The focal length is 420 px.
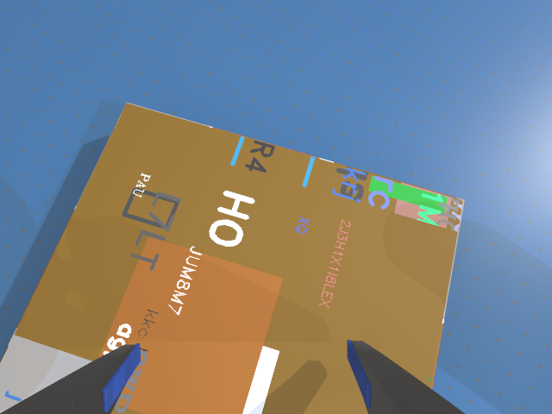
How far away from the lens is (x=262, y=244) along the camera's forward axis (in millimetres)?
168

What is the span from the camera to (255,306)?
0.16 m

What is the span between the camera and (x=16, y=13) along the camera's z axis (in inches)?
8.94

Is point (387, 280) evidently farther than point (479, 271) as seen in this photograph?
No

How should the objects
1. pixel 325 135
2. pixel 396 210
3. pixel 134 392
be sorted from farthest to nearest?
pixel 325 135
pixel 396 210
pixel 134 392

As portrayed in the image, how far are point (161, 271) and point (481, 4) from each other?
0.23 m

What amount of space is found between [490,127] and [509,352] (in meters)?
0.11

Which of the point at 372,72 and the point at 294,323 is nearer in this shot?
the point at 294,323

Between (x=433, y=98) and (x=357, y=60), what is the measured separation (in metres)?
0.04

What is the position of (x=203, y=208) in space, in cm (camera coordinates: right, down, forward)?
(-3.0, 0.1, 17.2)

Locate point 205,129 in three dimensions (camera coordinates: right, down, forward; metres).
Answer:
(-0.031, -0.034, 0.184)

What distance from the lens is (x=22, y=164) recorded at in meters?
0.20

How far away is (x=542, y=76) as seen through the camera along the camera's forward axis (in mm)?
223

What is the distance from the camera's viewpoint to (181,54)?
0.22 m

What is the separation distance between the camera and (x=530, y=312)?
0.18 meters

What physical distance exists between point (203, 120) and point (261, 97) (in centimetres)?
3.2

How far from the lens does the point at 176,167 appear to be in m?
0.18
